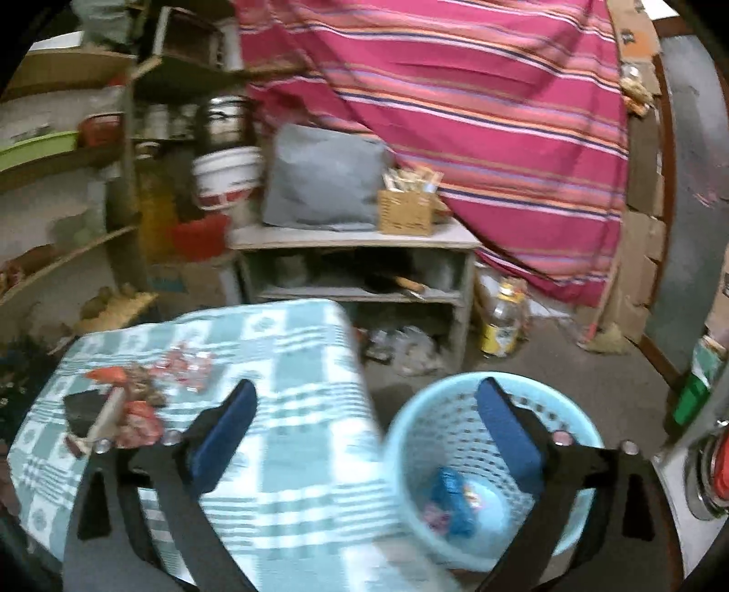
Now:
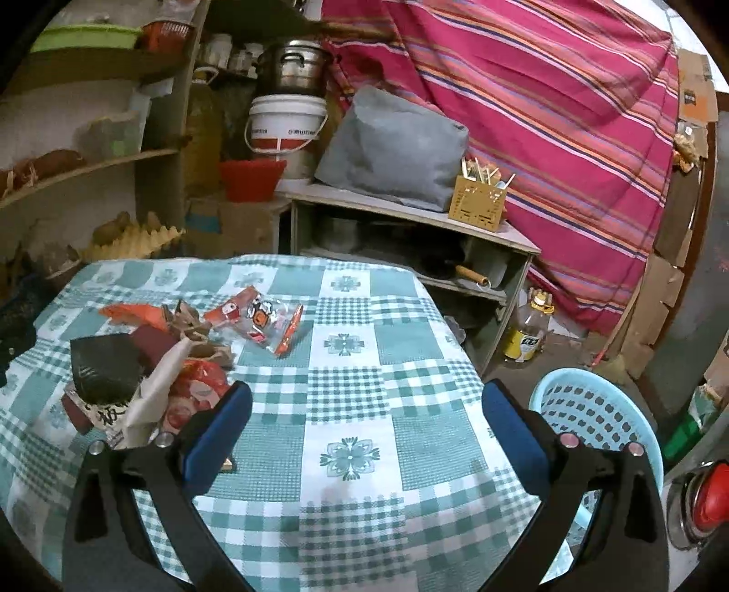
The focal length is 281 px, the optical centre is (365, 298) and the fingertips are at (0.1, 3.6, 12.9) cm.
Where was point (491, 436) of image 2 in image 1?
[352, 451]
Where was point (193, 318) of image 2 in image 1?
[140, 373]
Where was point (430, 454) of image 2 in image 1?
[288, 466]
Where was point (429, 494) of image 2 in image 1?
[278, 498]
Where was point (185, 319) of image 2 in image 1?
[134, 374]
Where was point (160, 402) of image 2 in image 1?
[108, 428]
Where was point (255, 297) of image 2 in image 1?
[181, 350]
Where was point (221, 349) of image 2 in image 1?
[158, 393]
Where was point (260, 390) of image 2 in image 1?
[181, 420]
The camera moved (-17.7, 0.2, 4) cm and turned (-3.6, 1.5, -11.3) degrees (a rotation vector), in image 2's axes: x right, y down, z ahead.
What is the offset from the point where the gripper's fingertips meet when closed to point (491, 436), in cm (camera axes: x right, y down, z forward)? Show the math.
Same point in image 1: (352, 451)
Lens distortion: too large to triangulate
Depth by eye ≈ 23.2 cm
Right of the camera ≈ 12.4 cm
Down from the camera ≈ 13.5 cm
Offset = (right, down, depth) − fingertips = (12.4, 13.5, 23.2) − (0.1, 3.6, 12.9) = (12.3, 9.9, 10.3) cm
Between the fingers? no
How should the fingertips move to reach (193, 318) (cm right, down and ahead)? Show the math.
Same point in image 1: (140, 373)
Lens distortion: too large to triangulate
Depth by eye ≈ 28.3 cm
Right of the camera ≈ -20.1 cm
Down from the camera ≈ 2.3 cm
Offset = (right, down, depth) − fingertips = (-20.1, 2.3, 28.3) − (0.1, 3.6, 12.9) = (-20.2, -1.3, 15.4) cm
Between the fingers? no
